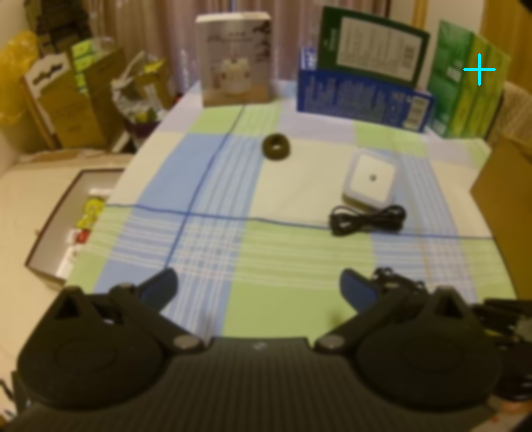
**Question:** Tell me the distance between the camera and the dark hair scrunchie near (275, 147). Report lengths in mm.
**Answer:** approx. 351 mm

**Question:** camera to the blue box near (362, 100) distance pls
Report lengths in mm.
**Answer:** approx. 391 mm

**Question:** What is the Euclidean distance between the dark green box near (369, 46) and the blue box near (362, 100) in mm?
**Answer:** approx. 104 mm

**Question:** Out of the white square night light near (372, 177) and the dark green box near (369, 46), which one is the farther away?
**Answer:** the dark green box

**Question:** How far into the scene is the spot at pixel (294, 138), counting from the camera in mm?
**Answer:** approx. 373 mm

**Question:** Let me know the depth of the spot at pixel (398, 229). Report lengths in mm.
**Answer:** approx. 254 mm

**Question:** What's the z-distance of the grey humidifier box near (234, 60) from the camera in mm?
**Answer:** approx. 376 mm

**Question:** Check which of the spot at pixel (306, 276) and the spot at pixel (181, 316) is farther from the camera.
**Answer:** the spot at pixel (306, 276)

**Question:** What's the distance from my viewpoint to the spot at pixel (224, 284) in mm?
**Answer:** approx. 218 mm

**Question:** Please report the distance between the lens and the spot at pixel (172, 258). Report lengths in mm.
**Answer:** approx. 235 mm

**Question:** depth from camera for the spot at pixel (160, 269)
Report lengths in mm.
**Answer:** approx. 226 mm

